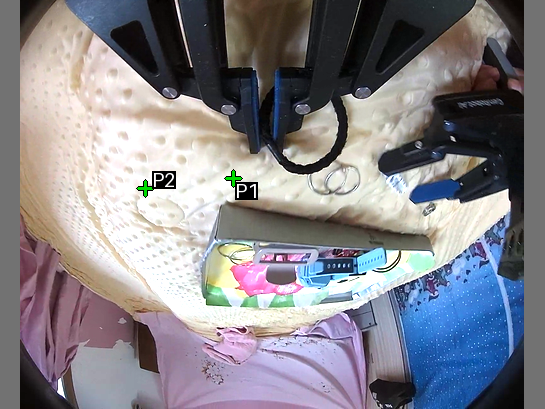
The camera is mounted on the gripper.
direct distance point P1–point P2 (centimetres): 7.7
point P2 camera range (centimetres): 13.6
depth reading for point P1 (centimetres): 13.6
